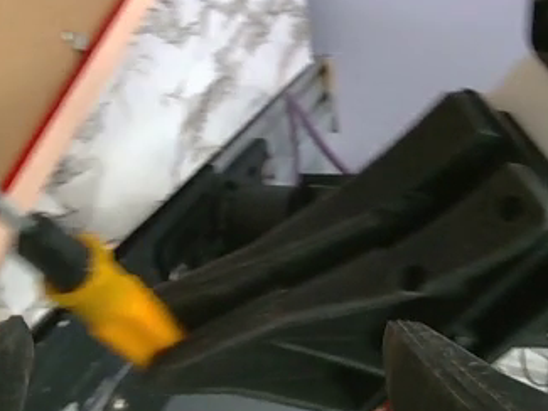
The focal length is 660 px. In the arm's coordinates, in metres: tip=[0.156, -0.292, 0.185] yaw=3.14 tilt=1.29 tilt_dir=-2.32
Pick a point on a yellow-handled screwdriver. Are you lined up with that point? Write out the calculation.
Yellow-handled screwdriver: at (86, 280)
Where the gripper would land if lowered vertically: (76, 326)
Error right in the picture ~ -0.005 m
Error up in the picture ~ 0.012 m
Picture right, in the arm's axes = (cos(yaw), sin(yaw)) = (cos(3.14), sin(3.14)) = (-1.000, 0.002)
Picture up, in the arm's axes = (-sin(yaw), cos(yaw)) = (-0.002, -1.000)
Move = error right * picture right + error up * picture up = -0.005 * (-1.000, 0.002) + 0.012 * (-0.002, -1.000) = (0.005, -0.012) m
New position = tip + move = (0.156, -0.292) + (0.005, -0.012) = (0.161, -0.304) m
Distance to move = sqrt(0.005**2 + (-0.012)**2) = 0.013 m
Lined up (within 0.02 m)? 0.013 < 0.02, so yes
